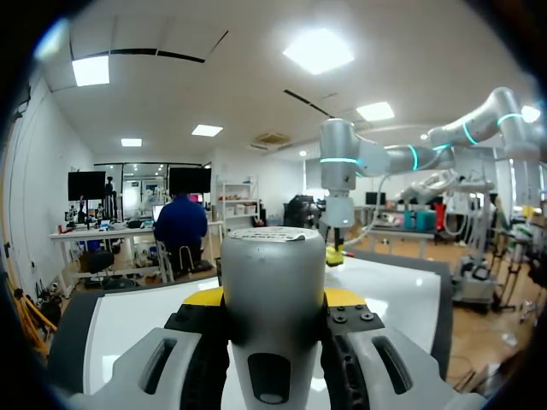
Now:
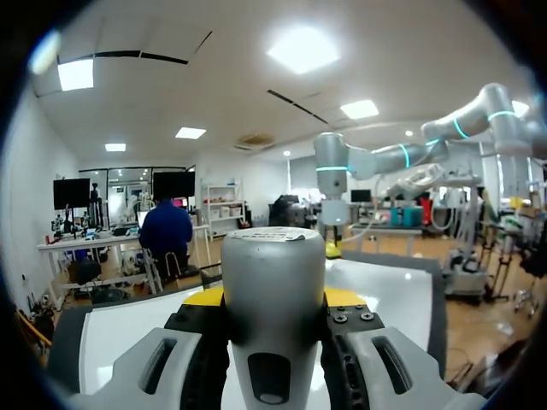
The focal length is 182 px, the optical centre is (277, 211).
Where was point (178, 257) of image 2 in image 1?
[191, 251]
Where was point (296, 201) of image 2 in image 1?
[311, 201]
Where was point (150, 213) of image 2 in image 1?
[166, 207]
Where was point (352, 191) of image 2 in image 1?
[367, 193]
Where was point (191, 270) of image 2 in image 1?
[204, 265]
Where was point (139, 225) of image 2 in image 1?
[154, 219]
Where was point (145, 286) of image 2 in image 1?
[157, 278]
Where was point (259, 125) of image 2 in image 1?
[276, 124]
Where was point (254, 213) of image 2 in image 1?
[268, 212]
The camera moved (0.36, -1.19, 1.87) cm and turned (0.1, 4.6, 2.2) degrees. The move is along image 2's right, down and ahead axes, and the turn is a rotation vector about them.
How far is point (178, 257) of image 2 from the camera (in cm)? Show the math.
Match in image 1: (191, 251)
Lens distortion: too large to triangulate
Depth ≈ 149.6 cm
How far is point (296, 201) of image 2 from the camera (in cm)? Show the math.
Match in image 1: (311, 201)
Lens distortion: small
Without the rotation = (311, 201) rotated by (-0.1, -4.6, -2.2) degrees = (296, 200)
Parallax in y = 200 − 201 = -1 px, too small to triangulate
Depth ≈ 590.6 cm
